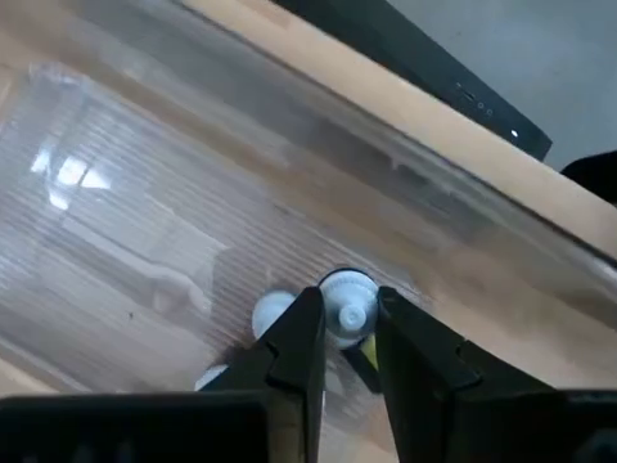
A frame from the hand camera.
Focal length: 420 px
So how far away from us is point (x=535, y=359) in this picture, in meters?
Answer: About 0.175m
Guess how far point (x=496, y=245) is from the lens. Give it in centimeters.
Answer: About 17.4cm
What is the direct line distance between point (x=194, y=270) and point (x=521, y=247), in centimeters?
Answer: About 13.9cm
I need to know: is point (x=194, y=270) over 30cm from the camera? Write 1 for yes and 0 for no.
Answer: 0
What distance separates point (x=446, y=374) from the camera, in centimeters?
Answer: About 6.2cm
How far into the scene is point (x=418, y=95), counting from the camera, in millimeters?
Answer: About 168mm
